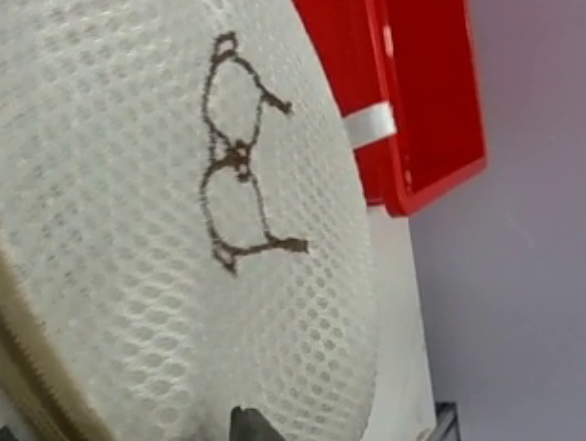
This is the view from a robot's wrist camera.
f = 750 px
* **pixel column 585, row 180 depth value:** 76.4 centimeters
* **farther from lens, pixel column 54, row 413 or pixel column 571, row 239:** Pixel column 571, row 239
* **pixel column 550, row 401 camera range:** 80.8 centimeters
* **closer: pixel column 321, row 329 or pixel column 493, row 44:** Pixel column 321, row 329
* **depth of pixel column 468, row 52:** 75.1 centimeters
